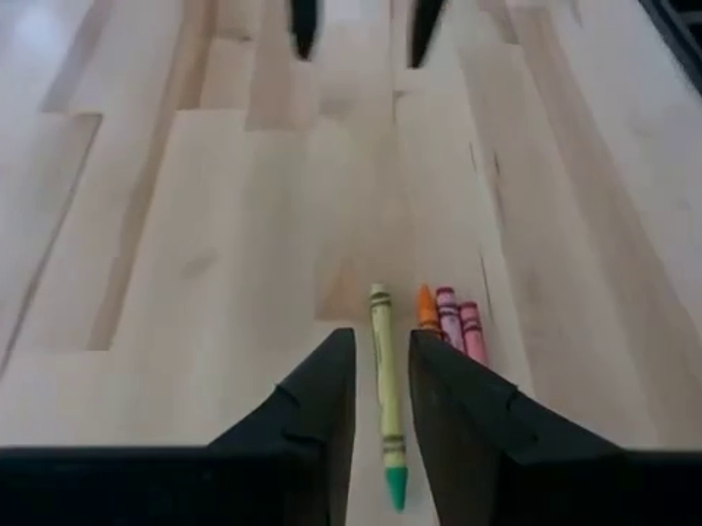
What depth does the camera see point (379, 320) at (cm)? Tell me briefly.

Somewhere near 20.5 centimetres.

What depth does the camera see point (204, 135) at (cm)? Tell me briefly.

Somewhere near 27.2 centimetres.

What depth does the camera see point (66, 222) at (cm)? Tell me briefly.

Somewhere near 23.7 centimetres.

